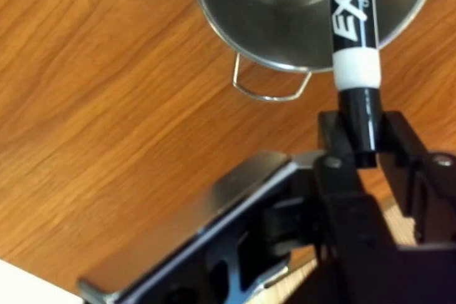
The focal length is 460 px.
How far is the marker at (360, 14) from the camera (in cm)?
16.4
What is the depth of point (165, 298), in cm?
8.1
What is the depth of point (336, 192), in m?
0.112
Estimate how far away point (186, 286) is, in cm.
8.4
